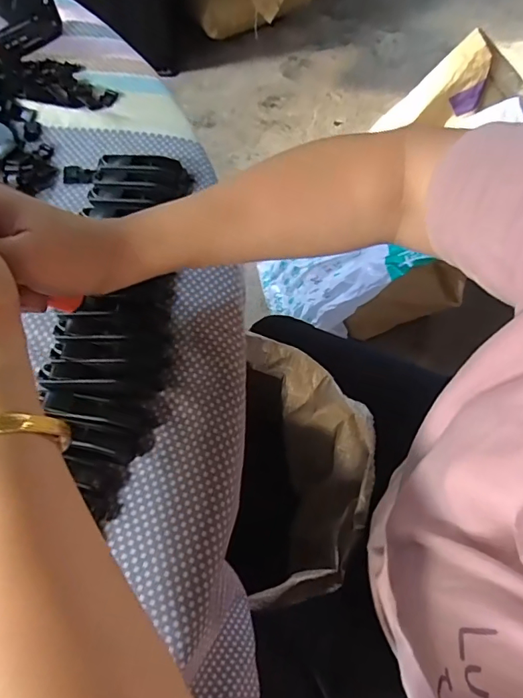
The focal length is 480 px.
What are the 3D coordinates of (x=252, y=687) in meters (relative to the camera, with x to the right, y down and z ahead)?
(-0.005, 0.236, 0.324)

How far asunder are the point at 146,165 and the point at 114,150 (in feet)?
0.172

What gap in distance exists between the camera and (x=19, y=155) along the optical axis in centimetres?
41.3

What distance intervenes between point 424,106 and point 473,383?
955 mm

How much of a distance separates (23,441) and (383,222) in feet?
0.803

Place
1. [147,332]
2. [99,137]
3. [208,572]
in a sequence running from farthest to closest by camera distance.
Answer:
1. [99,137]
2. [147,332]
3. [208,572]

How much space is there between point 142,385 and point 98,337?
0.044m

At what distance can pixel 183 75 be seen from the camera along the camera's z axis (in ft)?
5.896

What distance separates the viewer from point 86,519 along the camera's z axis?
0.220 metres

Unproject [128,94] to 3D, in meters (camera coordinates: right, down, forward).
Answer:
(-0.122, -0.238, 0.466)

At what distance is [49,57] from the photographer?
0.489 metres

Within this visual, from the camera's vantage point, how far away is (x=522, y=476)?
0.758 ft

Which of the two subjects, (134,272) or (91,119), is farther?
(91,119)

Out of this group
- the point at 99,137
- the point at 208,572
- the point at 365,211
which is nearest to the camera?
the point at 208,572

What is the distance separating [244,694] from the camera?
316 millimetres

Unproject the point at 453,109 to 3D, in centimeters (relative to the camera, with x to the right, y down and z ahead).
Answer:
(42.3, -51.6, 102.7)

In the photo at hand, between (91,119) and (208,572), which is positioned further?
(91,119)

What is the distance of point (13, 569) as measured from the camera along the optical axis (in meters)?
0.181

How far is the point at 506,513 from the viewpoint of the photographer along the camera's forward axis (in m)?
0.240

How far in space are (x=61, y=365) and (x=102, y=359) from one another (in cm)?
2.6

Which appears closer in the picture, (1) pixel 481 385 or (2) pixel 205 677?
(1) pixel 481 385

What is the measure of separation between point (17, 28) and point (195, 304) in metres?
0.350

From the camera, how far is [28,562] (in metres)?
0.182
